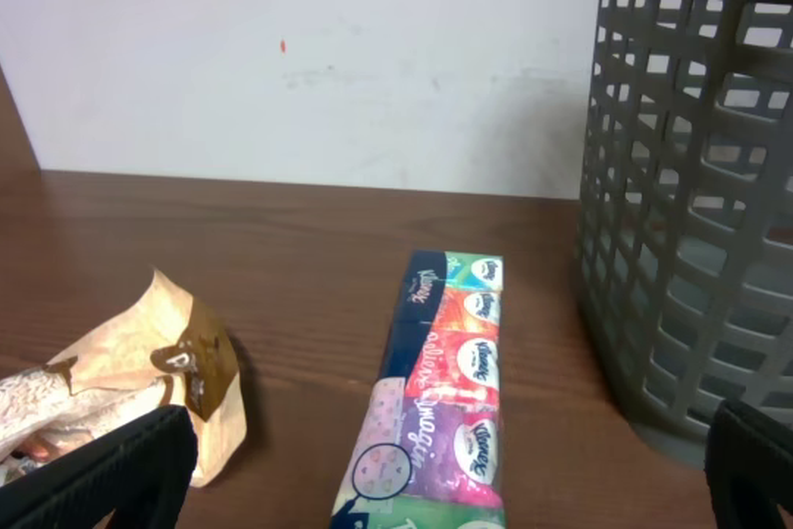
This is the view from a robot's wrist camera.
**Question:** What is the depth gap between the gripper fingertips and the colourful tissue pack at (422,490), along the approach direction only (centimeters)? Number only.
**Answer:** 6.8

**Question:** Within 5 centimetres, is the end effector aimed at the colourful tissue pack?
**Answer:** no

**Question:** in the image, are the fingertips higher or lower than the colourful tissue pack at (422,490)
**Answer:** higher

